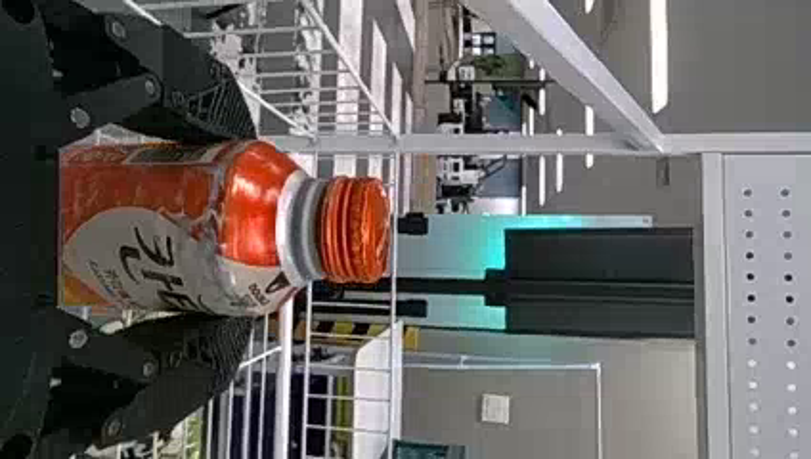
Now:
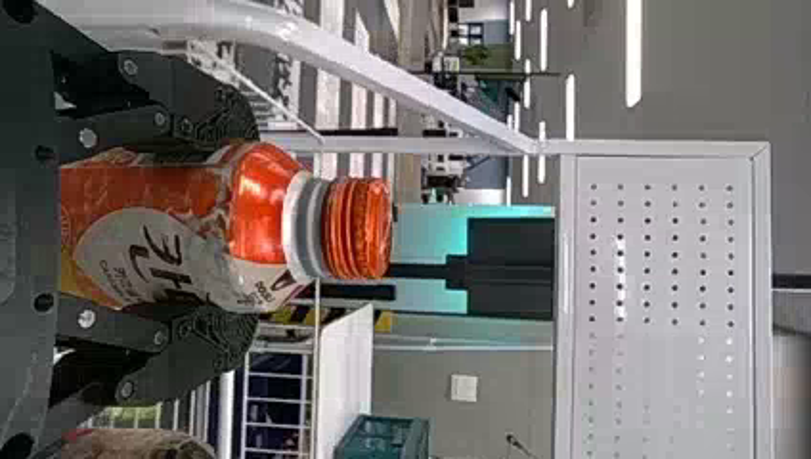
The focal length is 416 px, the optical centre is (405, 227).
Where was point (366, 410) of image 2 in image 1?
[396, 434]
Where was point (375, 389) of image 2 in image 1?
[405, 410]
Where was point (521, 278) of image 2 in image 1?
[567, 293]
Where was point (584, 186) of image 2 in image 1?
[734, 186]
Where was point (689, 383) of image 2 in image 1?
out of view
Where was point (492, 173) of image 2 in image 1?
[507, 182]
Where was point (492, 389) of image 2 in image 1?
[525, 410]
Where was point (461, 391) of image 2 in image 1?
[492, 412]
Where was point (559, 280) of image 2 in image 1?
[704, 310]
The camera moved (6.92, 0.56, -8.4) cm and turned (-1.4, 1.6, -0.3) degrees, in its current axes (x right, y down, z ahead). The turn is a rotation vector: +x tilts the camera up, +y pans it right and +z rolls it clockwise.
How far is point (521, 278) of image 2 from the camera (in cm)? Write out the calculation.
Match in image 1: (567, 293)
Lens distortion: small
Corrected for the turn = (567, 293) rotated by (1.4, -1.6, 0.3) degrees = (553, 283)
Shift in x = 553 - 521 = 32 px
Pixels from centre = 553 - 405 = 148 px
Depth = (focal length · move right - pixels from centre · move ahead) / shift = (416 · 6.92 - 148 · (-8.4)) / 32 = (2878.72 - (-1243.2)) / 32 = 4121.92 / 32 = 128.8 cm
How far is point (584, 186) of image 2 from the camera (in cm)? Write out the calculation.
Match in image 1: (734, 186)
Lens distortion: small
Corrected for the turn = (734, 186) rotated by (1.4, -1.6, 0.3) degrees = (717, 178)
Shift in x = 717 - 584 = 133 px
Pixels from centre = 717 - 405 = 312 px
Depth = (focal length · move right - pixels from centre · move ahead) / shift = (416 · 6.92 - 312 · (-8.4)) / 133 = (2878.72 - (-2620.8)) / 133 = 5499.52 / 133 = 41.3 cm
